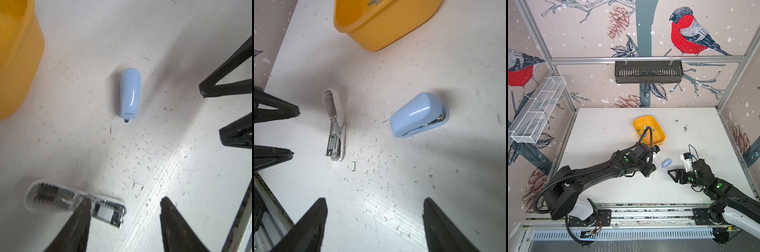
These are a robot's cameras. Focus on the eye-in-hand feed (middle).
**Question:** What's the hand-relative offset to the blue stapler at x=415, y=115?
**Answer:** Right 4.2 cm; up 3.2 cm; forward 6.4 cm

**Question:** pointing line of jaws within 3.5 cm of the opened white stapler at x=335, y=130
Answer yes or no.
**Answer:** No

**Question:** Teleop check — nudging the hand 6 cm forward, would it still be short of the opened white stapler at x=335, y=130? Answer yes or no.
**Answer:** Yes

